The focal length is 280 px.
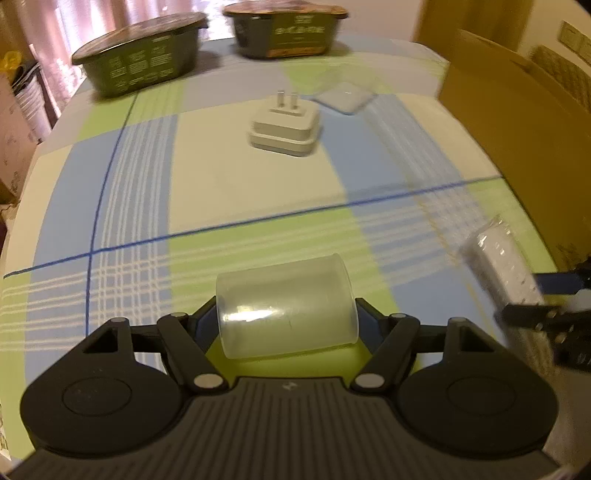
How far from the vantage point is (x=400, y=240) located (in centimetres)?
20.4

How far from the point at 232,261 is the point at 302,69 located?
12.36 inches

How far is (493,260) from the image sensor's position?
0.17m

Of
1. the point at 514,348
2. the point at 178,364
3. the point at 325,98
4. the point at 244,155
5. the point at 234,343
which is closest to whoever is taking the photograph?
the point at 178,364

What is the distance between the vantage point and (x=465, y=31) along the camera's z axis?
237 mm

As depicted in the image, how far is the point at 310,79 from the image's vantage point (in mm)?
335

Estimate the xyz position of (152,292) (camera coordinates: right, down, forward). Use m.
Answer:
(-0.094, 0.039, 0.170)

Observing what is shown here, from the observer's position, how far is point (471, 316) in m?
0.17

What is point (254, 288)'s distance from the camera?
0.14 meters

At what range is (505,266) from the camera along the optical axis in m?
0.17

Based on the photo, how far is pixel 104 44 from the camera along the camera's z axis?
24.0 cm

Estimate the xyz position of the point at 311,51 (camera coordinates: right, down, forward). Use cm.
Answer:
(3.6, -29.9, 37.6)

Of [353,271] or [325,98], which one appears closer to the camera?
[353,271]

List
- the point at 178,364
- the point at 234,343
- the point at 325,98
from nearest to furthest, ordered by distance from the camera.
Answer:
the point at 178,364
the point at 234,343
the point at 325,98

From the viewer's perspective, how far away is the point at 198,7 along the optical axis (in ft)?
2.65

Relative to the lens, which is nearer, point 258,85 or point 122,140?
point 122,140

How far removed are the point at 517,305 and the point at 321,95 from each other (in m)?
0.31

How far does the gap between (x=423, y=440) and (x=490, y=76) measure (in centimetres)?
37.2

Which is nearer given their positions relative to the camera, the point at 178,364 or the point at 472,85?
the point at 178,364

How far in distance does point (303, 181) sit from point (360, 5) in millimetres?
862

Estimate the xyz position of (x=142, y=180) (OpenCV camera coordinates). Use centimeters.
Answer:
(-13.5, -5.1, 22.2)

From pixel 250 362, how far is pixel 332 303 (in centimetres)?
6.1

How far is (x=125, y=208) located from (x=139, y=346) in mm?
161
